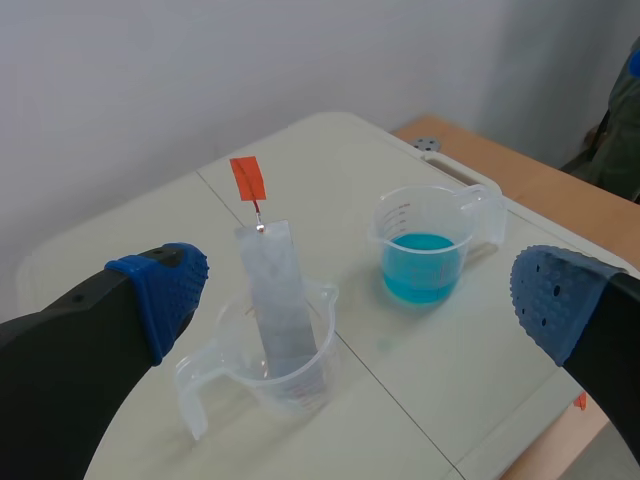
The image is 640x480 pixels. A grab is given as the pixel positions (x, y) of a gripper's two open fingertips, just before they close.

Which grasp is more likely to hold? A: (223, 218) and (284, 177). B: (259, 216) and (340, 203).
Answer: A

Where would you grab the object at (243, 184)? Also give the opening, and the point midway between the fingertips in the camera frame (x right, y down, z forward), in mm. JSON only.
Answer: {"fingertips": [[228, 202], [280, 191]], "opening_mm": 41, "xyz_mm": [-52, -38, 298]}

